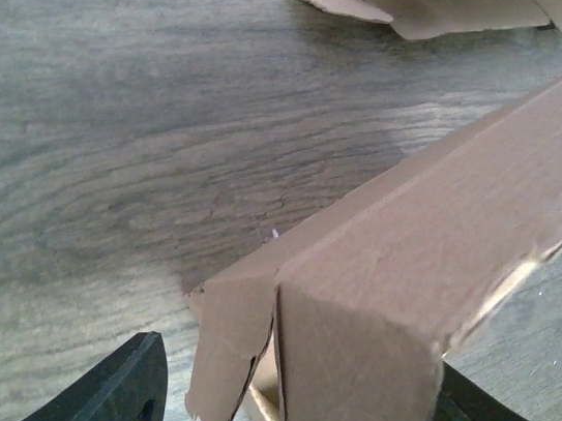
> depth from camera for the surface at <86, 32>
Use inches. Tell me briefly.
Around 9.3 inches.
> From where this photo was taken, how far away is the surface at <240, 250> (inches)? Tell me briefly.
Its depth is about 9.4 inches.
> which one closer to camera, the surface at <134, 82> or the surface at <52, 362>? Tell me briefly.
I'd say the surface at <52, 362>.
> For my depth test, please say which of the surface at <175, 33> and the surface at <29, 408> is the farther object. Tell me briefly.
The surface at <175, 33> lies farther out.
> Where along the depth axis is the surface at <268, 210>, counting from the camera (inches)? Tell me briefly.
It's about 9.8 inches away.
